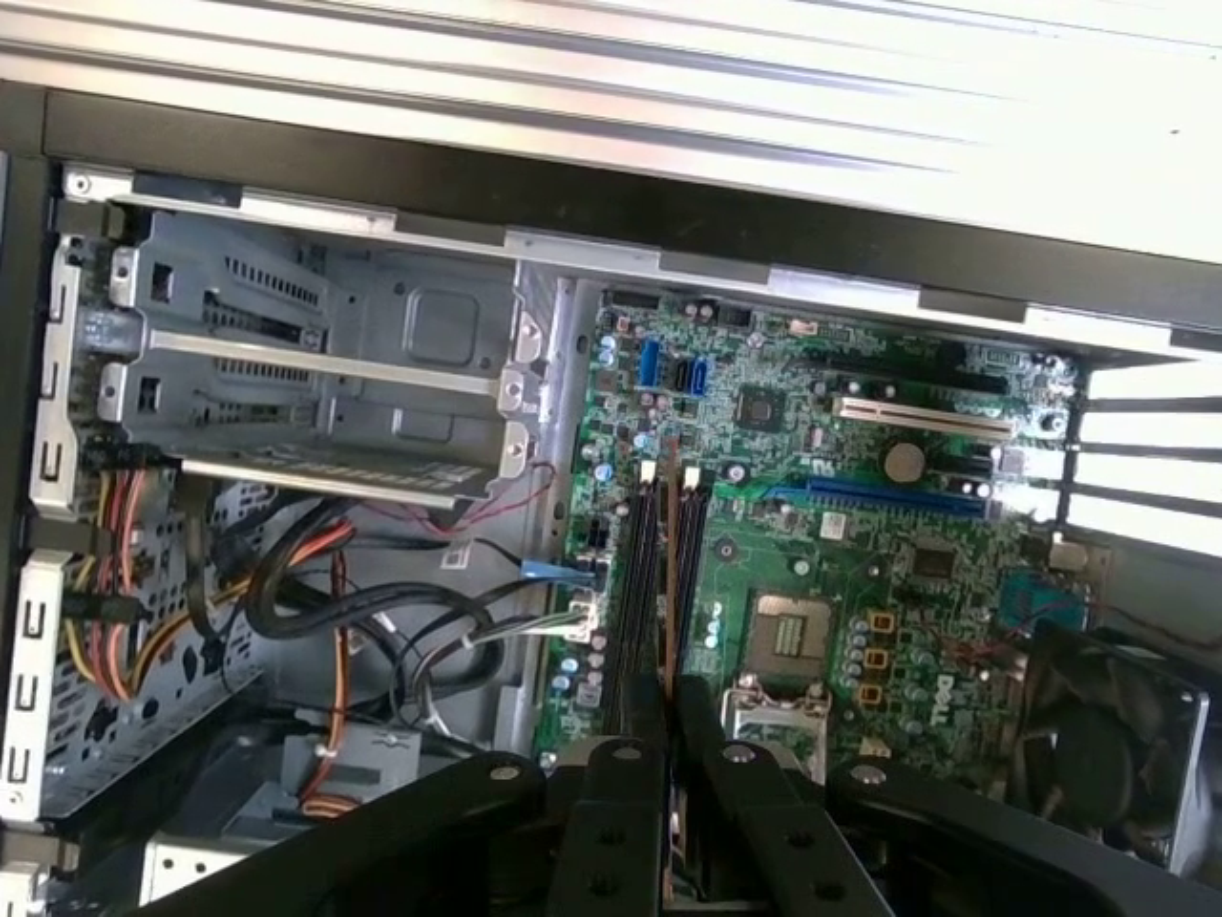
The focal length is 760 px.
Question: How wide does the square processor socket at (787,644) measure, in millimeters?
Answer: I'd say 37 millimeters.

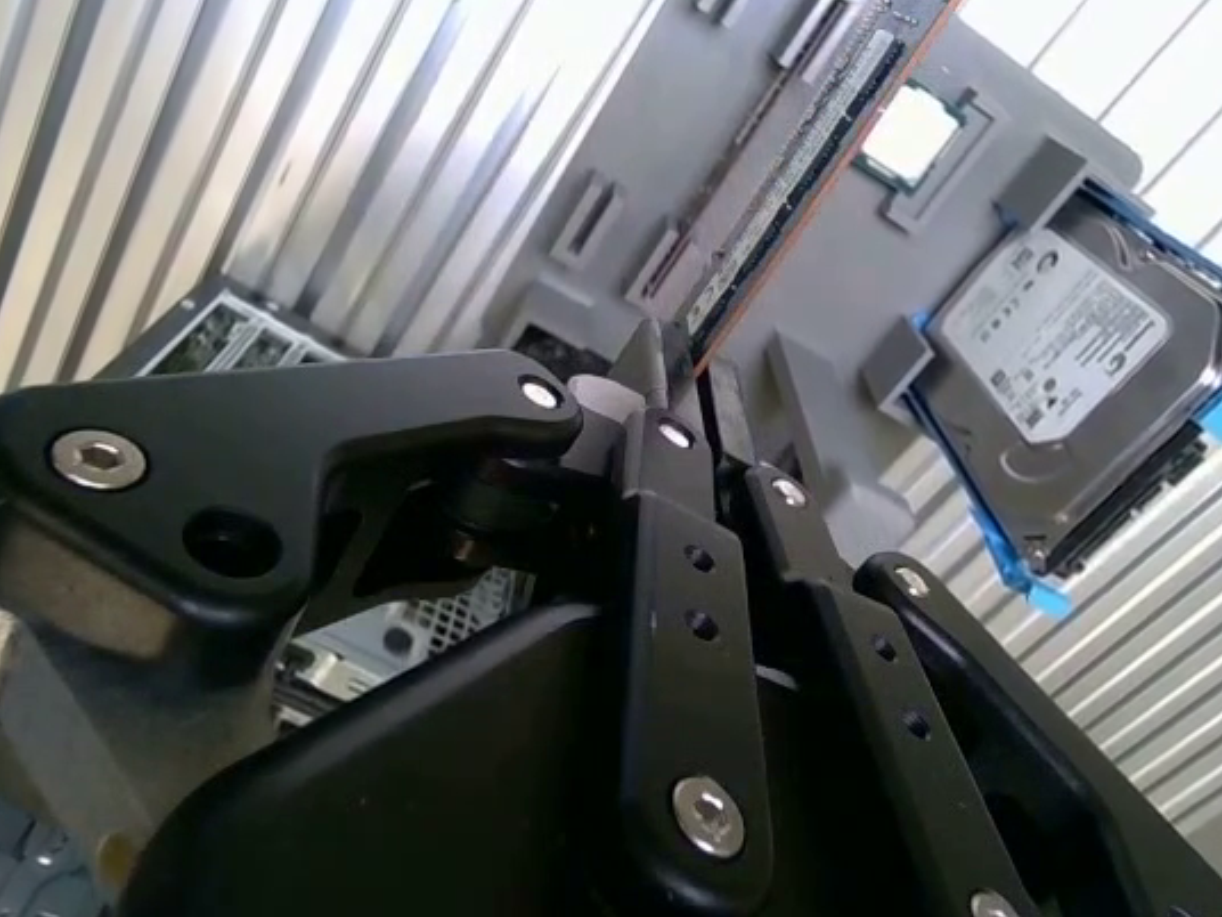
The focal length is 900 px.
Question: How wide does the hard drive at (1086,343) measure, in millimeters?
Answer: I'd say 102 millimeters.

